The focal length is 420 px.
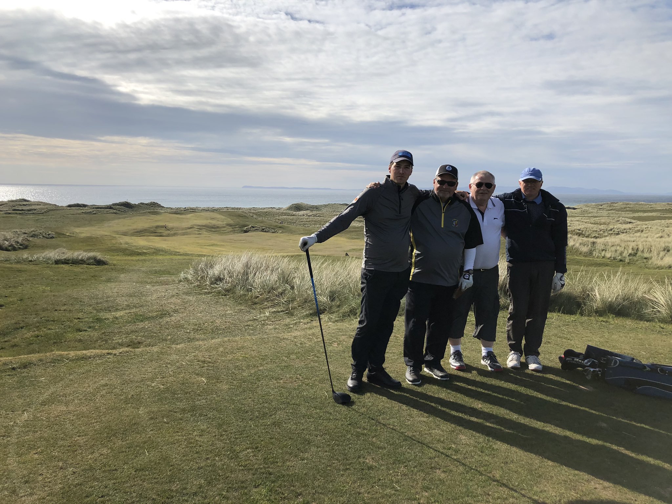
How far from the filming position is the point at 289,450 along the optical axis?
300cm

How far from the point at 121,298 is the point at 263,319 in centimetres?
319

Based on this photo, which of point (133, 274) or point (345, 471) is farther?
point (133, 274)

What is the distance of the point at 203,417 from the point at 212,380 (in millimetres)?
803

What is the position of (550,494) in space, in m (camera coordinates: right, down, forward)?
(1.36, 1.53, 2.64)

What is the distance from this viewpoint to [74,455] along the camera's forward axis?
9.41 ft

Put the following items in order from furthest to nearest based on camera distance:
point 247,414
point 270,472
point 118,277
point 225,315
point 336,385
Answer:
point 118,277, point 225,315, point 336,385, point 247,414, point 270,472

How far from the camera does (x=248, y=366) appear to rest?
4.61 meters

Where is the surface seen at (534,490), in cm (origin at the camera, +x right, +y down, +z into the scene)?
(128, 153, 269)

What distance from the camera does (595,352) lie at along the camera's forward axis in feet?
14.7

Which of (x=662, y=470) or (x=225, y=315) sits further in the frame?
(x=225, y=315)

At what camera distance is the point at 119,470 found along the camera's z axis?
8.93 ft

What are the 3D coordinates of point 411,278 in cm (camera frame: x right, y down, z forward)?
(80, 28, 441)

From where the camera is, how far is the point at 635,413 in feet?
12.2

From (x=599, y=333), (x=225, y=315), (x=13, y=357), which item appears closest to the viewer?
(x=13, y=357)

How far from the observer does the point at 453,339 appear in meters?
4.95

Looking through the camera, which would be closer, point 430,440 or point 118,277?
point 430,440

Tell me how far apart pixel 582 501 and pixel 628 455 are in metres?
0.80

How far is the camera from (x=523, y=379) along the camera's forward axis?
14.8 ft

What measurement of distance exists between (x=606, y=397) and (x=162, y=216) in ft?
148

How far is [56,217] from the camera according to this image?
4131 cm

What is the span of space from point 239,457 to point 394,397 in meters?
1.65

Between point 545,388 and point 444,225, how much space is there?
1.95 m
